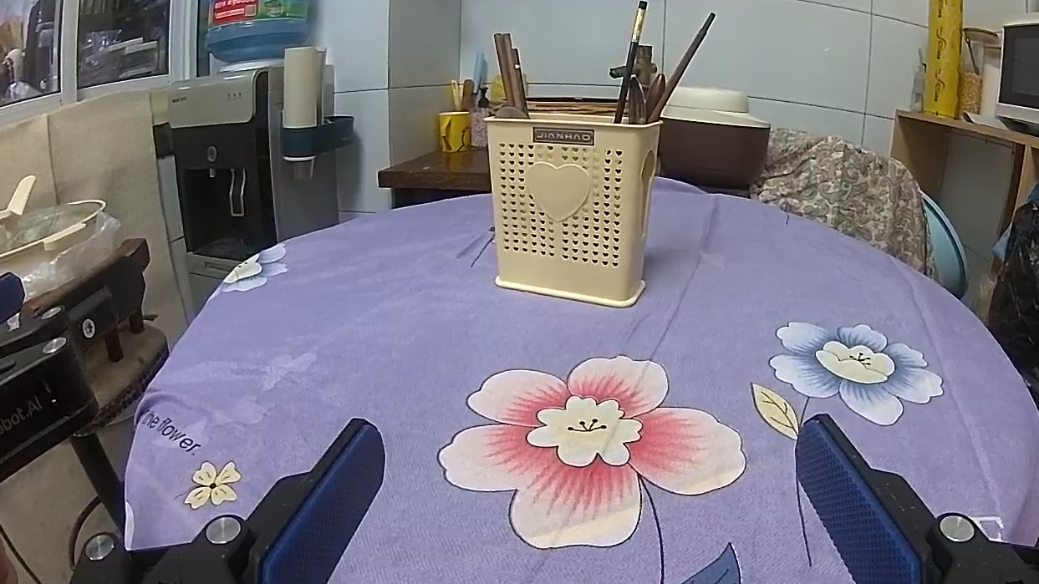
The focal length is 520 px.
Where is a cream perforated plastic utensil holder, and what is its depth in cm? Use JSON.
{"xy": [572, 185], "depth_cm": 41.5}
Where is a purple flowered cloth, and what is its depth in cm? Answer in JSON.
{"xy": [591, 577], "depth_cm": 19.1}
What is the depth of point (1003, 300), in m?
0.658
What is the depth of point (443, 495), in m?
0.232
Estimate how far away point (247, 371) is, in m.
0.311
